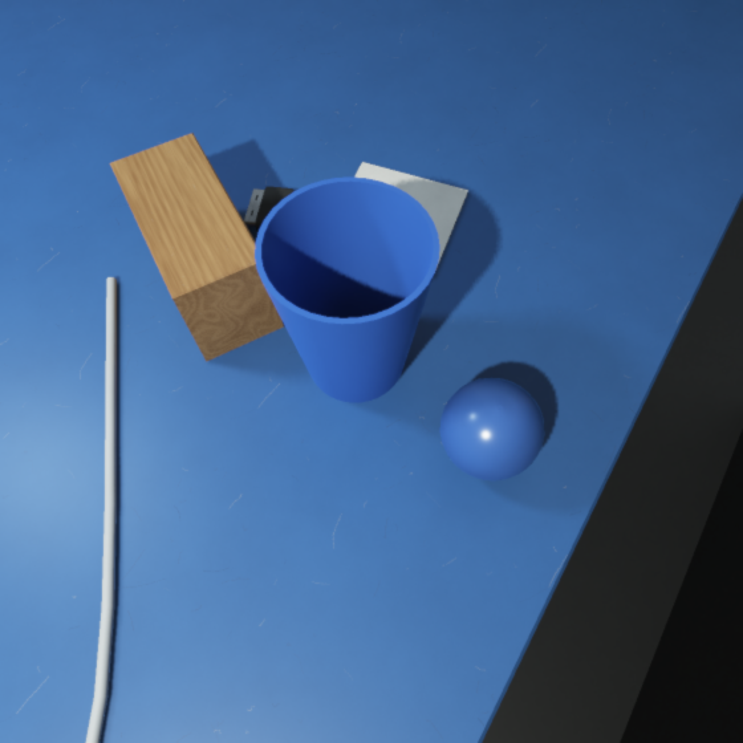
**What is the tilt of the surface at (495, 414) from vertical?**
81°

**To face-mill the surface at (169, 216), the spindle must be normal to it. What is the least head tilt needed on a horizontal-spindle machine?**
90°

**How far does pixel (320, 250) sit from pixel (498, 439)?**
14cm

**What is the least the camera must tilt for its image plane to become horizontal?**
27°

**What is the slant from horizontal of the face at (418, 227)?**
83°

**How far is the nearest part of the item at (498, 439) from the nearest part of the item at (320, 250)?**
3cm

